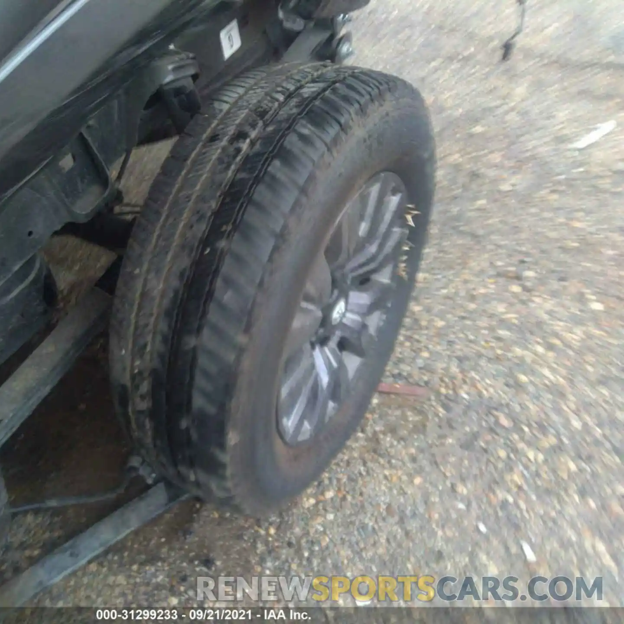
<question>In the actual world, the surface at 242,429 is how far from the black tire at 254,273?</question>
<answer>28.0 cm.</answer>
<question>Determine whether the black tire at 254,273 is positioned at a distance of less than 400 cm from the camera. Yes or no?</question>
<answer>Yes.</answer>
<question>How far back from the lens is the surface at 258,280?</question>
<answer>164.1 cm.</answer>
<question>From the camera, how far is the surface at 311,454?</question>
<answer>200.8 cm.</answer>
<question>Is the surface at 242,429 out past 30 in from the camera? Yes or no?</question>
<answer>Yes.</answer>
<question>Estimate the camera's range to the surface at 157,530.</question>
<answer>209.3 cm.</answer>
